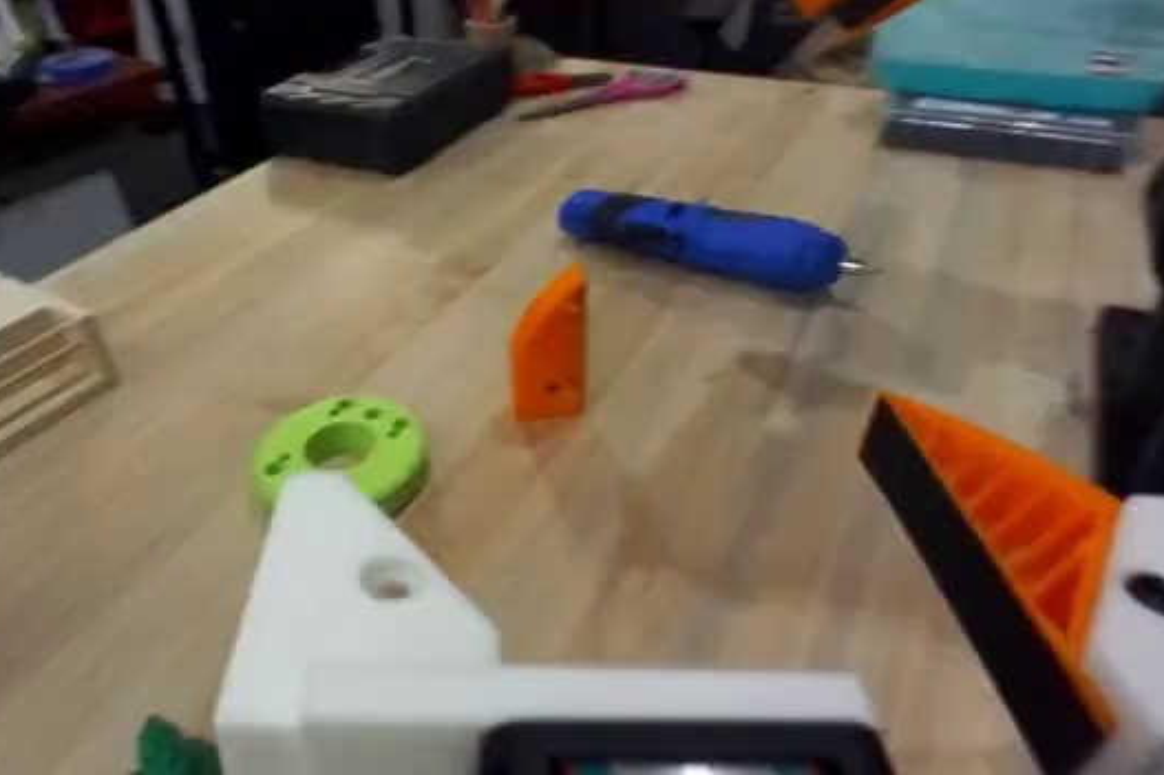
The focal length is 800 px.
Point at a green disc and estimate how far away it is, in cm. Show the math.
Pixel: (356, 433)
Opposite edges: (254, 459), (424, 454)
Size in the image = sqrt((424 - 254)^2 + (459 - 454)^2) = 170 px
Physical size ≈ 8.8 cm
Distance from the camera = focal length * physical size / size in the image = 800 * 8.8 / 170 = 41.4 cm
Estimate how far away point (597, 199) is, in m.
0.602
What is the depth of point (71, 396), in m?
0.488
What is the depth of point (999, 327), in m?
0.501
